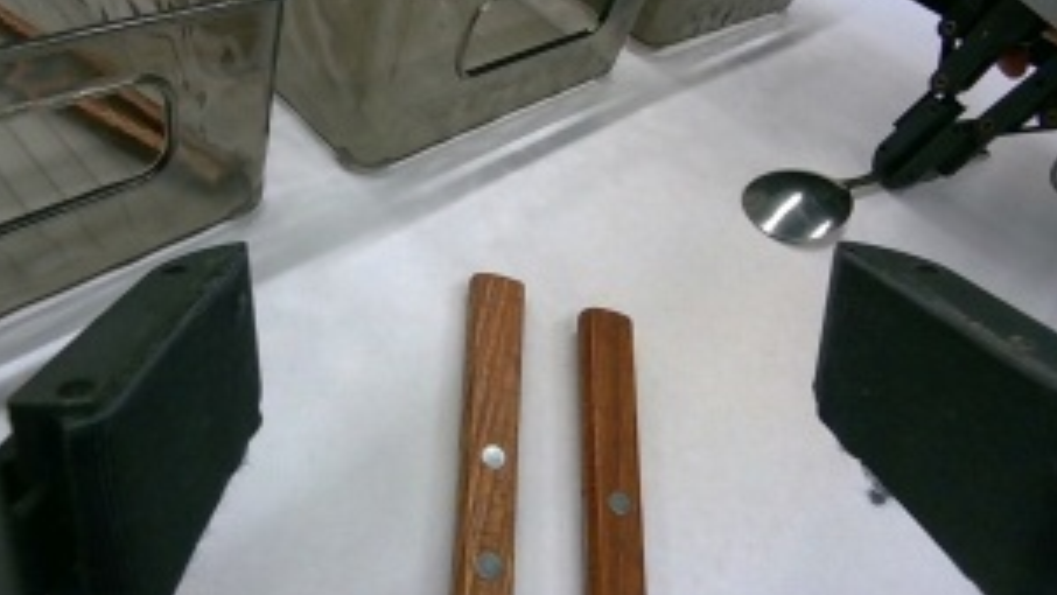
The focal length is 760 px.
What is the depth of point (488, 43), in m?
0.332
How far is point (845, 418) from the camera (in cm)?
9.4
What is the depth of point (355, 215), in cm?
24.4
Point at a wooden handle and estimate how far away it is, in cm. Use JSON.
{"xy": [607, 327], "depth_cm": 22.3}
